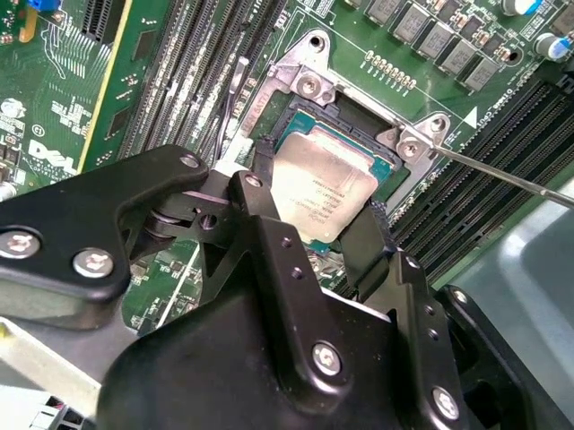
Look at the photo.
The spot at (401,189) has a depth from the camera of 0.152 m.
Measured from the camera, the spot at (88,346) is 0.059 m away.
Between the spot at (83,37) and the spot at (57,138), the one that comes first in depth is the spot at (83,37).
Comparing the spot at (129,150) and the spot at (169,411), the more distant object is the spot at (129,150).
